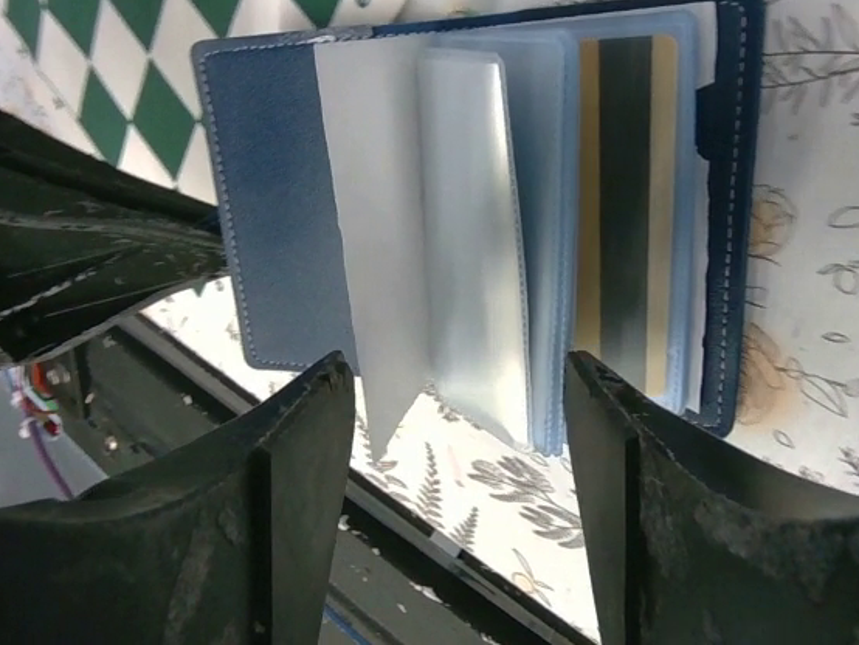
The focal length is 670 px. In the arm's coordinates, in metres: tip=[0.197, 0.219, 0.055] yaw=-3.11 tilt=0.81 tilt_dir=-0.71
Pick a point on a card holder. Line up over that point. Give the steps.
Card holder: pixel (265, 110)
Going straight down, the gripper lands at: (489, 344)
Error right in the image ≈ -0.072 m
Error up in the image ≈ 0.049 m
Image right, in the arm's axes = (cos(yaw), sin(yaw)) = (cos(-3.11), sin(-3.11)) = (-1.000, -0.032)
Image up, in the arm's axes = (-sin(yaw), cos(yaw)) = (0.032, -1.000)
Move = error right · image right + error up · image up = -0.072 · (-1.000, -0.032) + 0.049 · (0.032, -1.000) = (0.074, -0.047) m
Goal = tip + move = (0.197, 0.219) + (0.074, -0.047) = (0.271, 0.172) m
Distance to move = √(0.074² + (-0.047)²) = 0.088 m
Lined up already (within 0.02 m)? 0.088 ≥ 0.02, so no
